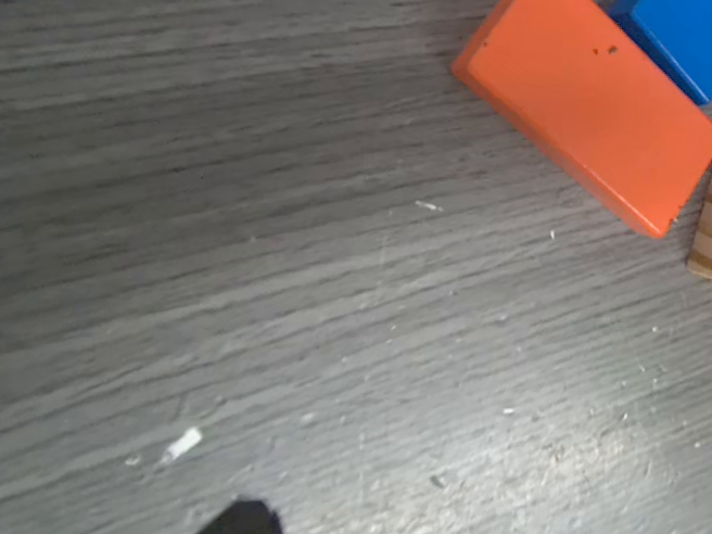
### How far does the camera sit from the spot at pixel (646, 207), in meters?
I'd estimate 0.157 meters.

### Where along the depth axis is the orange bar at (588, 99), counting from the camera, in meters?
Depth: 0.150 meters.

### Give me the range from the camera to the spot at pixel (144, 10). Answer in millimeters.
Around 152 millimeters.

